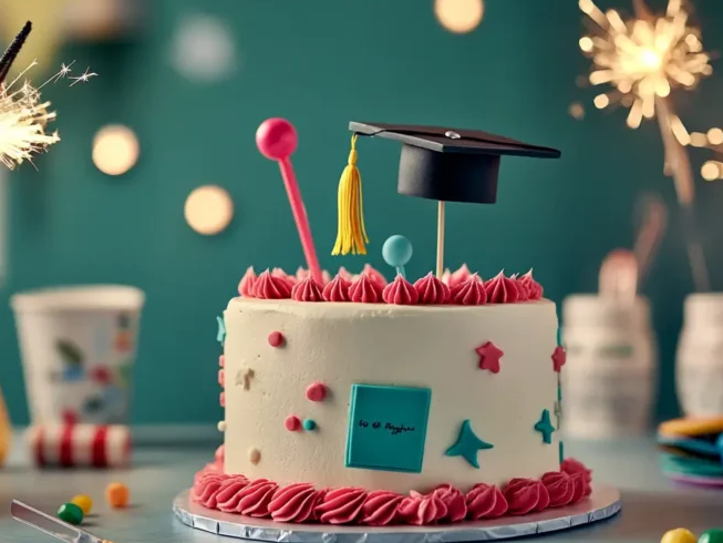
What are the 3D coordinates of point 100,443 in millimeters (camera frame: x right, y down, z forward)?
(-532, 351, 2669)

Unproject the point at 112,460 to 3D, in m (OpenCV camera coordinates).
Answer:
(-0.51, 0.38, 2.67)

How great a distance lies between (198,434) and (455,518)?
133cm

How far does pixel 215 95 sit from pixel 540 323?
1457 millimetres

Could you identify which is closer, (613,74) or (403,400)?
(403,400)

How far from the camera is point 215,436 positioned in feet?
10.2

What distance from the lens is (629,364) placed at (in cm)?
303

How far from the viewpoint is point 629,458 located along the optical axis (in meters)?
2.72

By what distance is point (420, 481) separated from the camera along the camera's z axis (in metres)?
1.91

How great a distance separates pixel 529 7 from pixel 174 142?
3.09 feet

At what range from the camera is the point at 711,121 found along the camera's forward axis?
3247 mm

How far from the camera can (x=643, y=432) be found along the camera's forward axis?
10.1ft

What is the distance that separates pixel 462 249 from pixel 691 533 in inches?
58.5

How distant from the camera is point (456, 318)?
1920mm

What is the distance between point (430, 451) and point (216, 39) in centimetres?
164

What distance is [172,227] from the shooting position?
3.24 m

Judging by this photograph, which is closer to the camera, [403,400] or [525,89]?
[403,400]

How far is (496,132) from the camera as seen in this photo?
3207 mm

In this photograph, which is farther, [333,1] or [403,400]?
[333,1]

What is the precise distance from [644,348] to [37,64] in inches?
63.2

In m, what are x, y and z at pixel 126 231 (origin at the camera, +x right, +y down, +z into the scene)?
(-0.58, -0.10, 3.24)
